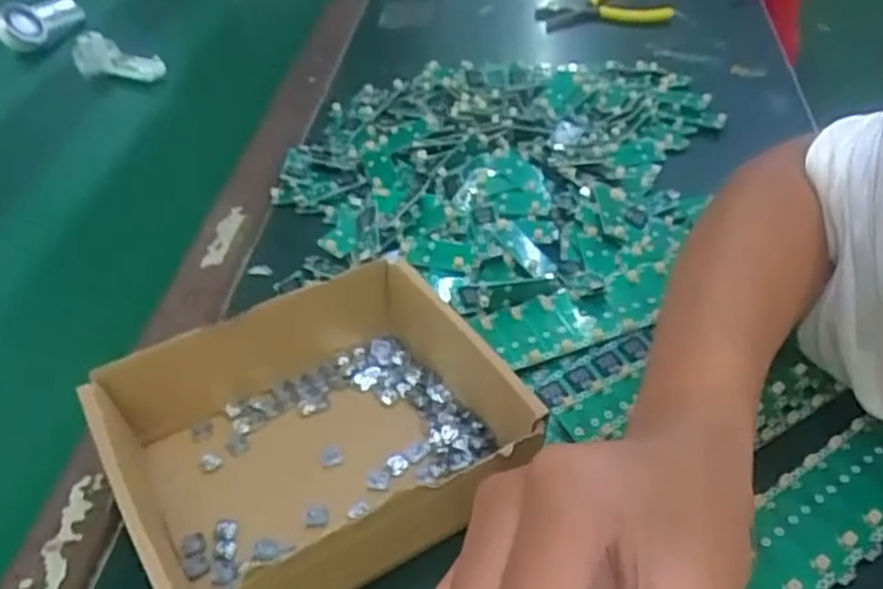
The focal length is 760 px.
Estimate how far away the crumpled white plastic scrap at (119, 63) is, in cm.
68.1
